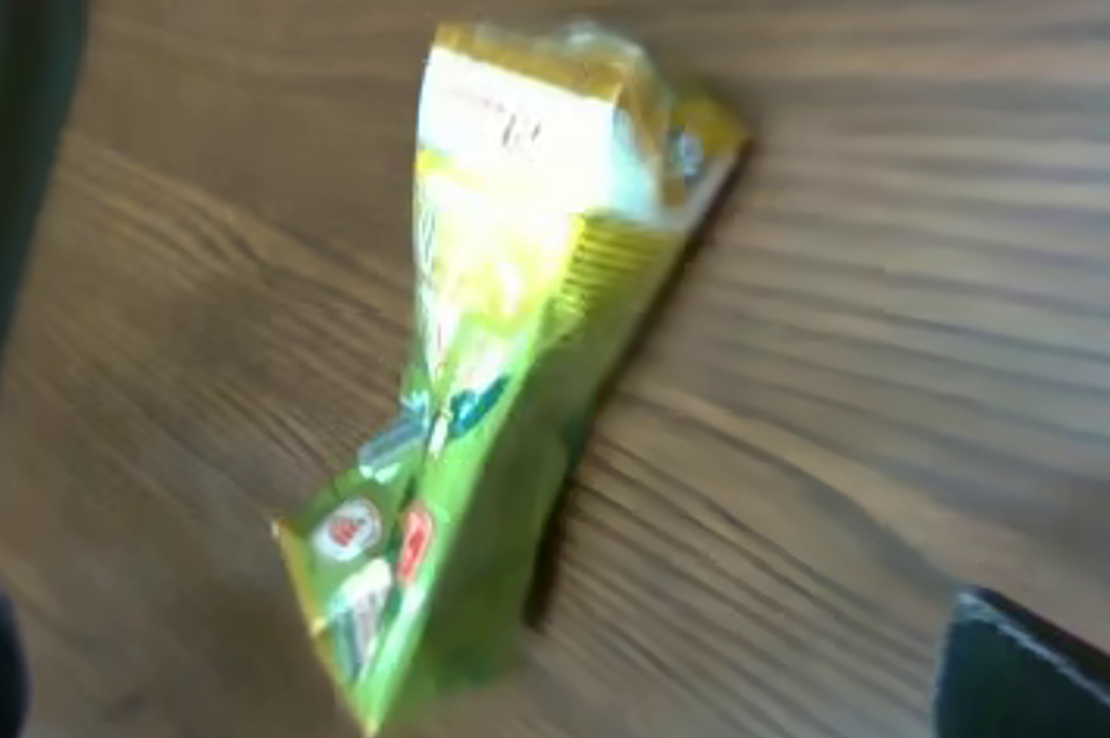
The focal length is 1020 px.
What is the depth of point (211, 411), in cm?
31.5
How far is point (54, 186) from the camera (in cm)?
39.0
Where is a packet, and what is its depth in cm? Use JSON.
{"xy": [580, 148], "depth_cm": 17.6}
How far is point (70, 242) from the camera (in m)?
0.38
